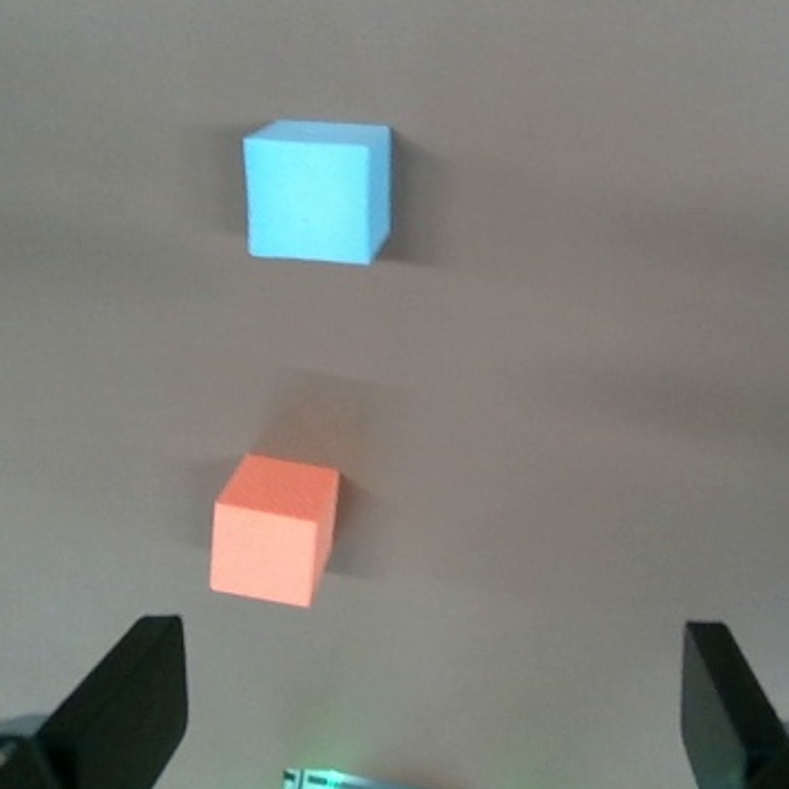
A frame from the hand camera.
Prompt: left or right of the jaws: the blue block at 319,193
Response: Left.

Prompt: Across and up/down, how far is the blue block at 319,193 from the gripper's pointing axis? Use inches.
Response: Aligning the claw with the blue block at 319,193 in the end effector's frame takes 2.9 inches to the left and 3.8 inches up.

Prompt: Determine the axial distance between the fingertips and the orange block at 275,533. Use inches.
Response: Around 13.0 inches forward.

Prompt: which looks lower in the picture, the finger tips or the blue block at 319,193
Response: The finger tips are lower in the picture.

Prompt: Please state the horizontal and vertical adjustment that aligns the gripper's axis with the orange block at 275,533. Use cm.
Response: Move 11.7 centimeters to the left and 9.9 centimeters down.

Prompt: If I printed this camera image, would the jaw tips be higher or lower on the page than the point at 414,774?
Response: In the camera image, the jaw tips appear higher than the point at 414,774.

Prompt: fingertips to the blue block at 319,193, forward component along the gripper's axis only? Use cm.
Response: About 26.8 centimeters.

